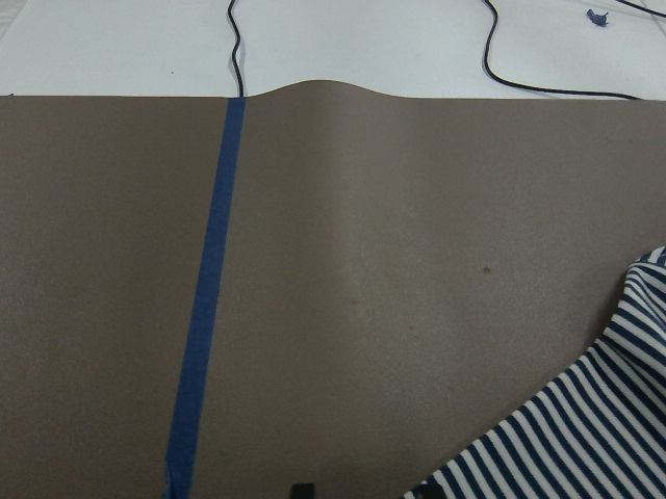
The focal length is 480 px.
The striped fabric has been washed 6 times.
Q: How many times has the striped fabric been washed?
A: The striped fabric has been washed 6 times.
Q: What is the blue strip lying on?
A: The brown surface
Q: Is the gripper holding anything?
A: No, it doesn't appear to be holding anything.
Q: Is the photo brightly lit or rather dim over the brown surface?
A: The brown surface looks rather dim.
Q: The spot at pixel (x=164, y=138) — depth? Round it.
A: Depth: 26cm.
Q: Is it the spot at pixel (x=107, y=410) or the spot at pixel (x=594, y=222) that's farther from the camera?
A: That would be the spot at pixel (x=594, y=222).
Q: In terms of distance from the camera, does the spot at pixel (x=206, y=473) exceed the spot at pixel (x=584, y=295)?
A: no
